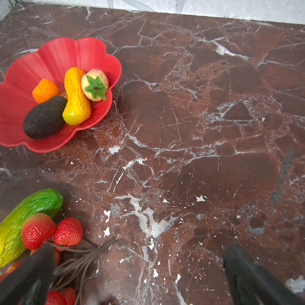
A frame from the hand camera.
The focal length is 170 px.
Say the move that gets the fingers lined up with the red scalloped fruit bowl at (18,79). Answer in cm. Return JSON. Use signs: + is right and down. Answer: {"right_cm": -24.3, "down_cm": -5.6}
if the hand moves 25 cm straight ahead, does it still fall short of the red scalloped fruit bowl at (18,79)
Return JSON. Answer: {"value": true}
